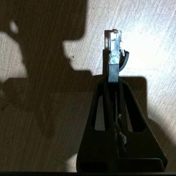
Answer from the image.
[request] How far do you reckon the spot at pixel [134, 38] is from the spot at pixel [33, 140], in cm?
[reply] approx. 13 cm
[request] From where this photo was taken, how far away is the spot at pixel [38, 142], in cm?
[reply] approx. 15 cm
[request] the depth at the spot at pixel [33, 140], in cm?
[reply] approx. 15 cm
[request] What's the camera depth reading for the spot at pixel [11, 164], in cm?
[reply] approx. 16 cm
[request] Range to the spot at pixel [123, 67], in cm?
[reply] approx. 12 cm
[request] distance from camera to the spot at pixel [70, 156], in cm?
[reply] approx. 16 cm
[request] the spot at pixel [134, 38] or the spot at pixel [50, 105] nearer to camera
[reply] the spot at pixel [134, 38]
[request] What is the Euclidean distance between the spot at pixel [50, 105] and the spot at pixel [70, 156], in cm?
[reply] approx. 6 cm
